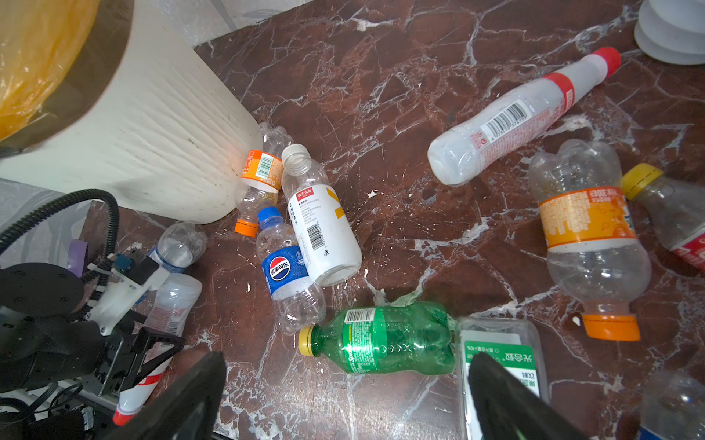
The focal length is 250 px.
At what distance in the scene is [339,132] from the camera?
387 mm

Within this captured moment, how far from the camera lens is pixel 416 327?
233mm

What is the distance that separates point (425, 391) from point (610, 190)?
24.1cm

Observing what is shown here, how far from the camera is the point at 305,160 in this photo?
33.5 cm

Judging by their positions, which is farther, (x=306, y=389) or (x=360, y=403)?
(x=306, y=389)

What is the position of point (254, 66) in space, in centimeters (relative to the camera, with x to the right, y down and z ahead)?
(-18.2, -29.5, 50.4)

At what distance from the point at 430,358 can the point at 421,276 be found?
0.089m

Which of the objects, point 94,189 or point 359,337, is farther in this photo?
point 94,189

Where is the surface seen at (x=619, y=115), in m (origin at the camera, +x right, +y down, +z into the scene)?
(0.293, -0.105, 0.262)

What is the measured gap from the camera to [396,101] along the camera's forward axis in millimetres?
365

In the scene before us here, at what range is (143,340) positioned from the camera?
306 mm

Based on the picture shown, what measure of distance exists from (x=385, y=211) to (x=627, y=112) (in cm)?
27.0

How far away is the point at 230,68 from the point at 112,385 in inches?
21.49

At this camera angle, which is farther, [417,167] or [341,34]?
[341,34]

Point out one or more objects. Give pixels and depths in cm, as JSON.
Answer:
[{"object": "green bottle", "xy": [385, 334], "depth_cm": 23.6}]

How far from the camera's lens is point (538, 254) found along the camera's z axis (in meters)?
0.257

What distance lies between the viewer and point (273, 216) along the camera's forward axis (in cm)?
34.0

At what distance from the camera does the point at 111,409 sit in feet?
1.337
